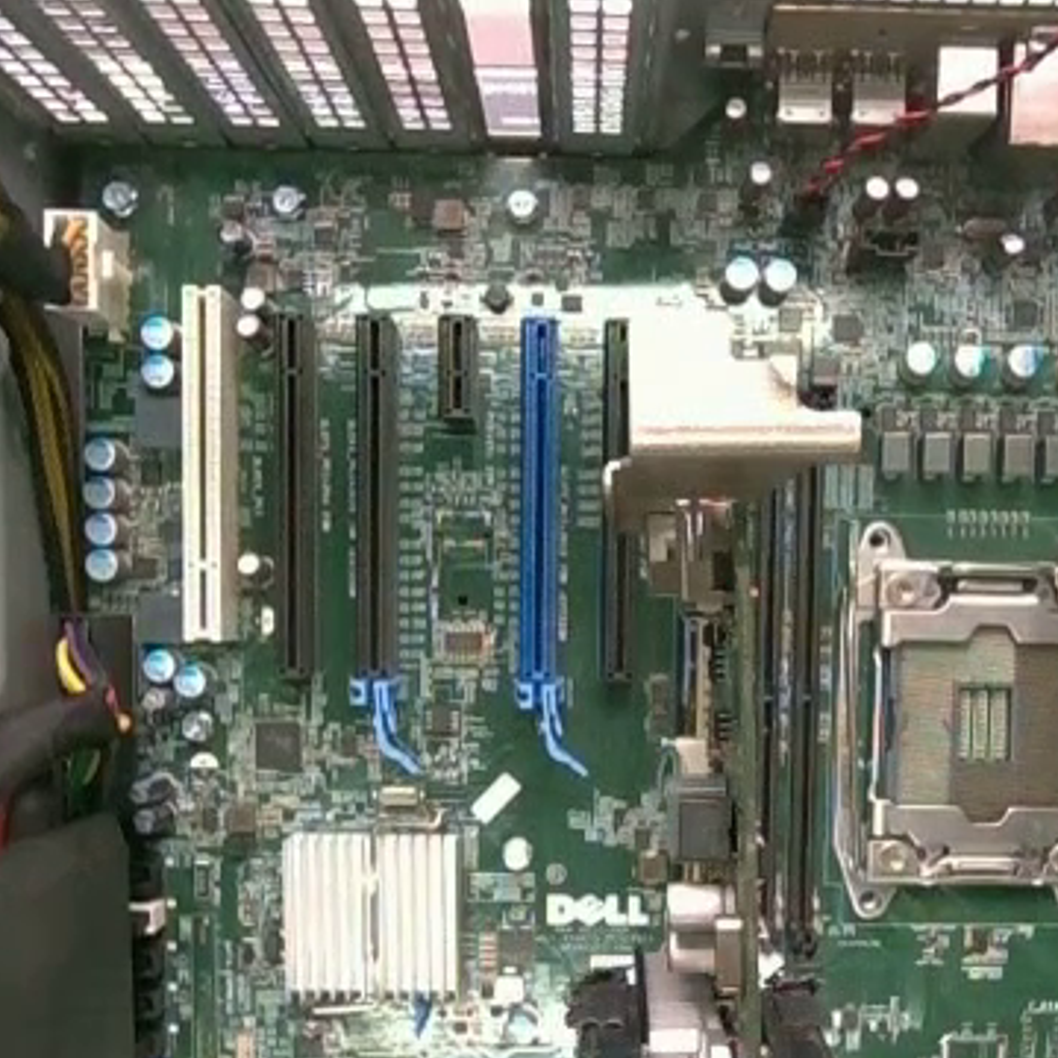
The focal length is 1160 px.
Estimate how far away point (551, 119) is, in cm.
26.7
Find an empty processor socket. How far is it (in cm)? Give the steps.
Location: (983, 715)
Opposite edges: (977, 881), (982, 564)
Span in the image = sqrt((982 - 977)**2 + (881 - 564)**2) = 317 px
Actual span ~ 8.2 cm
Distance from the camera = focal length * actual span / span in the image = 1160 * 8.2 / 317 = 30.0 cm
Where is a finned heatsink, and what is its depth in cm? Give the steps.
Location: (377, 909)
Opposite edges: (283, 911), (462, 911)
Span in the image = 462 - 283 = 179 px
Actual span ~ 4.5 cm
Distance from the camera = focal length * actual span / span in the image = 1160 * 4.5 / 179 = 29.2 cm
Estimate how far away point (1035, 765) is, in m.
0.30
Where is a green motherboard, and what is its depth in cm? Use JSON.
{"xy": [427, 759], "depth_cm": 29.6}
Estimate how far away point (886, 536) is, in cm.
29.5
